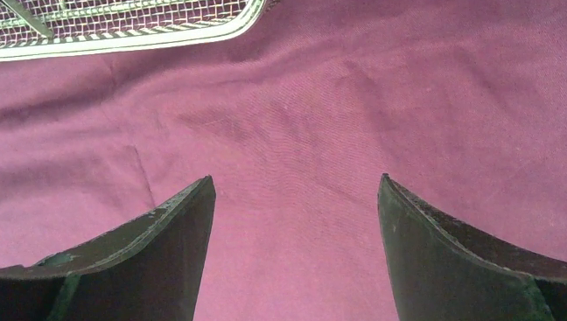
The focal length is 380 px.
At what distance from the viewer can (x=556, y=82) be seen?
7.30 inches

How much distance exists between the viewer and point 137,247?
3.30 inches

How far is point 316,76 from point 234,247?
149 millimetres

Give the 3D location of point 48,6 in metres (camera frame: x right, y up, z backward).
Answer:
(-0.160, 0.105, -0.256)

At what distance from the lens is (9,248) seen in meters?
0.383

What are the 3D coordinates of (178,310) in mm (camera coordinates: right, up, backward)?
(-29, -41, -106)

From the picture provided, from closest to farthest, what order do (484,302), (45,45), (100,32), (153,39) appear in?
1. (484,302)
2. (153,39)
3. (45,45)
4. (100,32)

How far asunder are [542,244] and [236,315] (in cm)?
23.6

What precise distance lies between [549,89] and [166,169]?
249 millimetres

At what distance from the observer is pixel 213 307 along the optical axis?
0.331 meters

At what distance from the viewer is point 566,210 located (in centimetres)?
21.0

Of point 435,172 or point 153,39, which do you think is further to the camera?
point 435,172

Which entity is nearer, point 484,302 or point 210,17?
point 484,302

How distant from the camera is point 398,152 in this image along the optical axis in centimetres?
22.6

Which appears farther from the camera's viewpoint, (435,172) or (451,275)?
(435,172)

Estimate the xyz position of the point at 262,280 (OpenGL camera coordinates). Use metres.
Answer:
(-0.016, -0.094, -0.301)

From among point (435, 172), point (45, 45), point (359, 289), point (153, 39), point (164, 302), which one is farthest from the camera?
point (359, 289)

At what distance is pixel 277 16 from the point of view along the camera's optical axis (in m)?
0.214

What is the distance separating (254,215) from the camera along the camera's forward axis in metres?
0.278

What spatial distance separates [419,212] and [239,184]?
18.2cm

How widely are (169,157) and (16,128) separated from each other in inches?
5.57

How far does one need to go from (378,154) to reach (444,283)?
0.504 ft

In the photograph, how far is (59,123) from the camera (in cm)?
29.7
